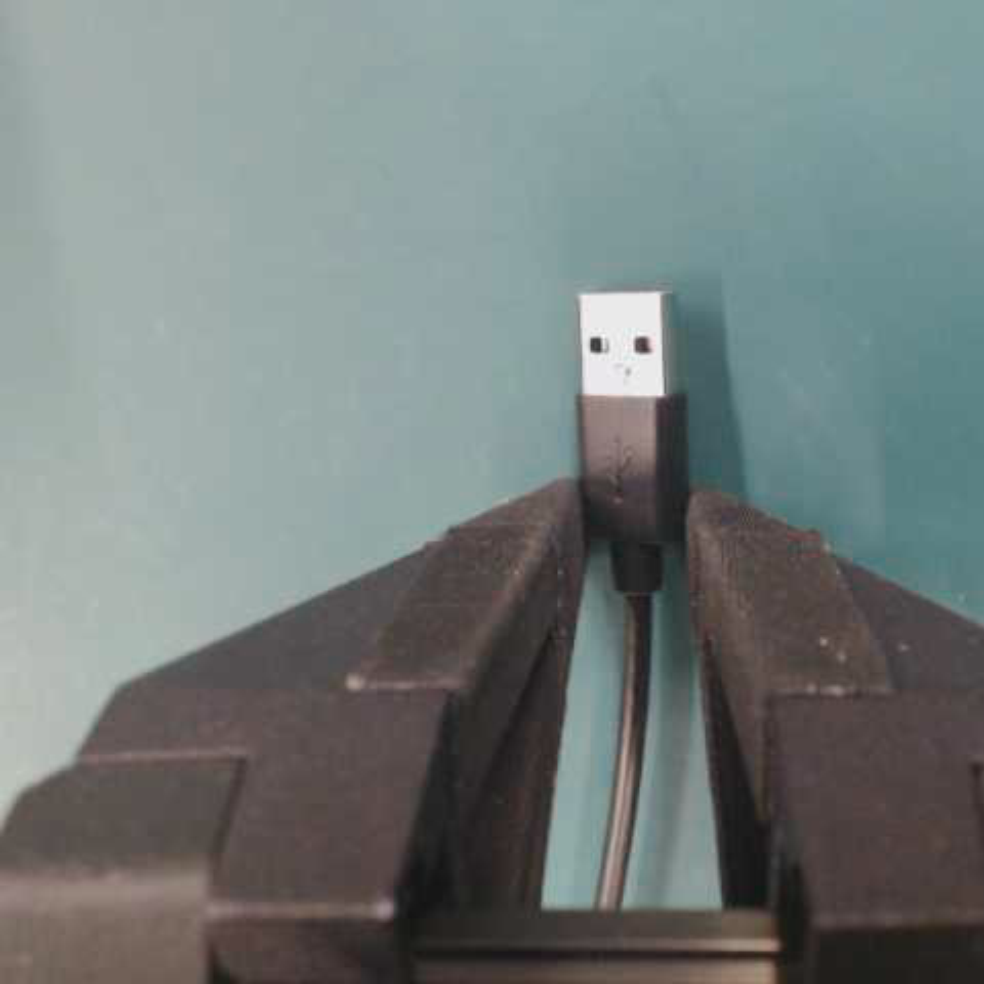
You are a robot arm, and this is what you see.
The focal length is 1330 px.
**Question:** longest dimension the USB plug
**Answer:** 3.3 centimeters

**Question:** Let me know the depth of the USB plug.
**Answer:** 17.7 centimeters

